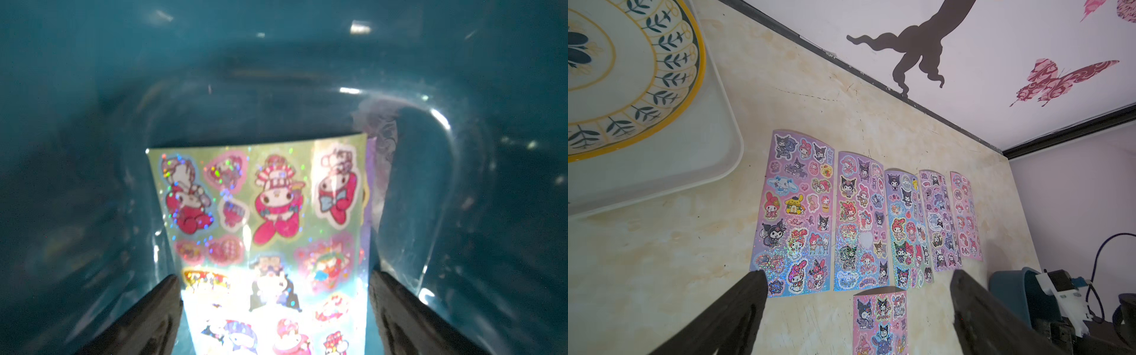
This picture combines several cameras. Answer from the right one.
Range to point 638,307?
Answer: I'd estimate 6 inches.
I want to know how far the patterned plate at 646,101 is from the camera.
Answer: Approximately 7 inches.
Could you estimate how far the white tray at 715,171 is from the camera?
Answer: It's roughly 8 inches from the lens.
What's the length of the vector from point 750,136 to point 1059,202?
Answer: Approximately 35 inches.
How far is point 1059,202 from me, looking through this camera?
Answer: Around 25 inches.
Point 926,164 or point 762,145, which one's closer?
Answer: Should be point 762,145.
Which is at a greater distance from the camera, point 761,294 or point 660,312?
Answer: Point 660,312, by depth.
